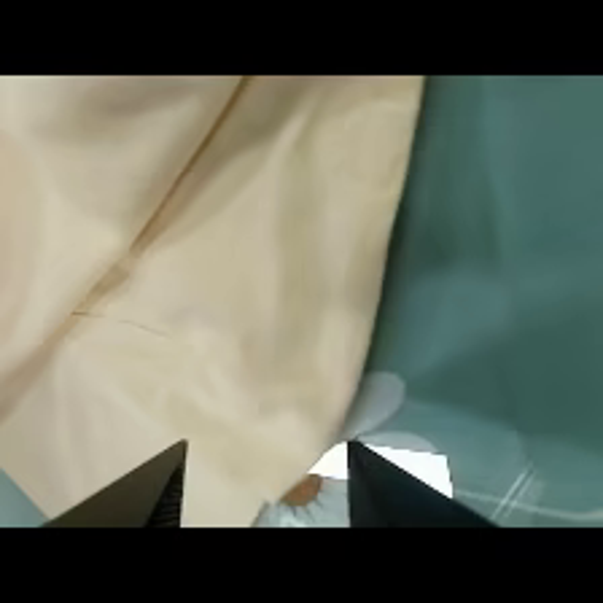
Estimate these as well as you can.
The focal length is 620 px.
depth of the point at [558, 437]
No need to be exact. About 13 centimetres.
What's the 3D distance the point at [375, 154] to the point at [461, 351]? No need to be exact. About 5 centimetres.
Give me the depth of the point at [477, 405]. No need to be exact. About 15 centimetres.
How distant is the point at [423, 270] from the point at [558, 437]? No need to be exact. About 5 centimetres.
How far off is the point at [461, 351] from whoever took this picture? No need to be exact. About 14 centimetres.
At what distance from the camera does the point at [453, 278] appear? No need to be exact. About 14 centimetres.
If I'm looking through this camera, how far away is the point at [386, 162]? No need to be exact. About 14 centimetres.
camera to the point at [423, 270] distance pls
No need to be exact. About 14 centimetres.
